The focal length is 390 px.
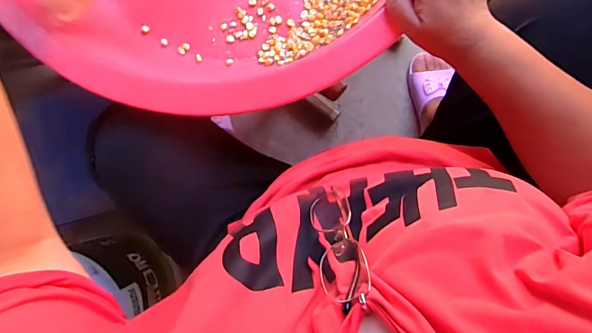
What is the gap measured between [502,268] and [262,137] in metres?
0.729

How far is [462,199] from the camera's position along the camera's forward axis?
284 mm

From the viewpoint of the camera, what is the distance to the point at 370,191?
35.2cm

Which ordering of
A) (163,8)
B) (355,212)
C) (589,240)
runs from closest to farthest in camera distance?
(589,240) < (355,212) < (163,8)

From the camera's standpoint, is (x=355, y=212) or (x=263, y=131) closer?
(x=355, y=212)

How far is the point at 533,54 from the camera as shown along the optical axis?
0.372m

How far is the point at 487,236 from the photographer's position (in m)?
0.248

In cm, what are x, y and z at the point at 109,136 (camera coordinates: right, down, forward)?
(-21.9, -3.5, 45.8)

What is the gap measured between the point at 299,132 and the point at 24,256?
0.676 m

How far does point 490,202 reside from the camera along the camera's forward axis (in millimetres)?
279

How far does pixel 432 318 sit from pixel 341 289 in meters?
0.071

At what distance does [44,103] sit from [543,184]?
2.921 feet

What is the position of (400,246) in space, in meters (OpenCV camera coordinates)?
(0.073, 0.056, 0.275)

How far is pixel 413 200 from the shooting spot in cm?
30.2

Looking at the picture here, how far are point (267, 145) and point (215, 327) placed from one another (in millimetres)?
687

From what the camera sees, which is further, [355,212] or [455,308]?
[355,212]

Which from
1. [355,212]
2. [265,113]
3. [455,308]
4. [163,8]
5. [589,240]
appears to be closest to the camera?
[455,308]

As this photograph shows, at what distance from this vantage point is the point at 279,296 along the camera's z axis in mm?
289

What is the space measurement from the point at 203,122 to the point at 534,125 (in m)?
0.353

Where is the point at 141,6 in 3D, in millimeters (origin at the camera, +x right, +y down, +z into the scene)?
(-224, -231, 563)

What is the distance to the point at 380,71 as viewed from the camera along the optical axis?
86.8 centimetres

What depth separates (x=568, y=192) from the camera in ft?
1.188

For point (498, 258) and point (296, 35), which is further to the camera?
point (296, 35)
